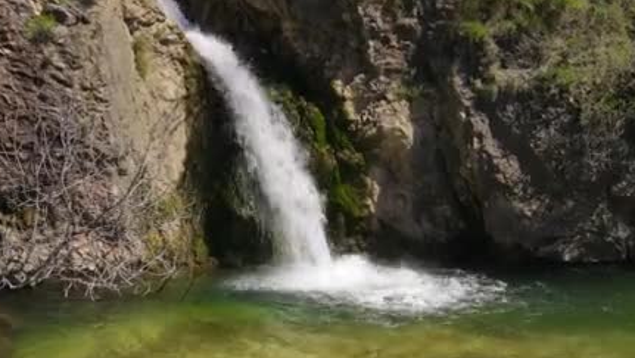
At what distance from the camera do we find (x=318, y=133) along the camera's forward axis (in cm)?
1222

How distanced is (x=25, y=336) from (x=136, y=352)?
3.80 feet

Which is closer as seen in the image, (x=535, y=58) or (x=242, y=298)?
(x=242, y=298)

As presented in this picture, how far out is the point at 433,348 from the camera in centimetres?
766

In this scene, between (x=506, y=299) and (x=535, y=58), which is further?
(x=535, y=58)

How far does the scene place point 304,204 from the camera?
12.0 meters

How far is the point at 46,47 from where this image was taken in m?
10.2

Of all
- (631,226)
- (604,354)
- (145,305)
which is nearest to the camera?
(604,354)

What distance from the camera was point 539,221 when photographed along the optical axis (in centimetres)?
1141

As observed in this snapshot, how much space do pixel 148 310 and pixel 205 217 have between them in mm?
2867

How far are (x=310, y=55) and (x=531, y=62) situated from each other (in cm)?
319

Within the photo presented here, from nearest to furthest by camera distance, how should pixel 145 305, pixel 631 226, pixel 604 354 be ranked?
pixel 604 354
pixel 145 305
pixel 631 226

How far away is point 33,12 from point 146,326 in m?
4.51

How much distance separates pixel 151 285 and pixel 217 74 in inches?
145

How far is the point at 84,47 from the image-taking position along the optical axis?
414 inches

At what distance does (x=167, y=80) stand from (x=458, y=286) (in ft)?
16.0

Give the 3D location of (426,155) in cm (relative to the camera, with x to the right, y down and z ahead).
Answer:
(157, -34, 1192)

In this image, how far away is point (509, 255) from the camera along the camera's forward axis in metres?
11.8

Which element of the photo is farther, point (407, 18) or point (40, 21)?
point (407, 18)

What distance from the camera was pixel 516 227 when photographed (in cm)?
1143

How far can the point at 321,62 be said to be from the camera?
40.2ft

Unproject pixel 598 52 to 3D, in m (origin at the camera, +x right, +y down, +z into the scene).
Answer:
(3.95, -1.78, 11.66)

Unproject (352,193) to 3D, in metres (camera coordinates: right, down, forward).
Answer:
(0.52, 0.22, 12.09)
